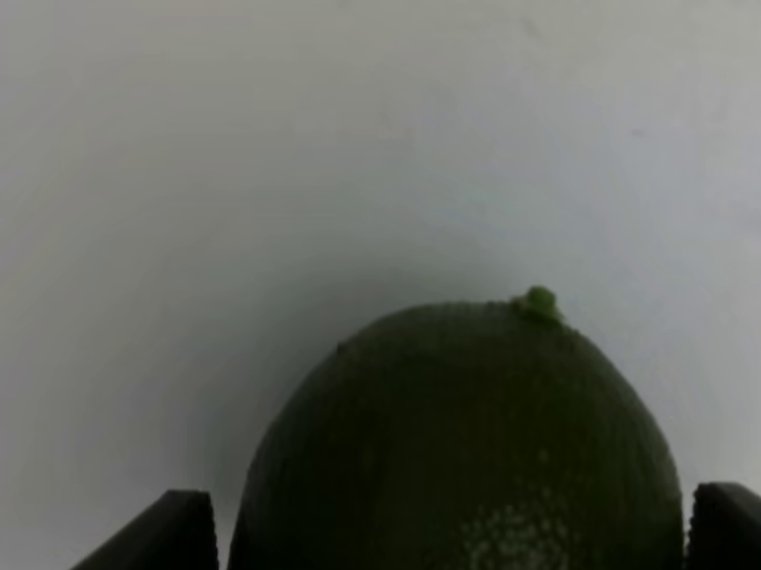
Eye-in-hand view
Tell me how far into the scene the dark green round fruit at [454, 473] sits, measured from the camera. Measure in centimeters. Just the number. 9.2
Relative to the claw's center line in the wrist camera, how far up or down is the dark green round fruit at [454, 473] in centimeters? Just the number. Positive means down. -2.4
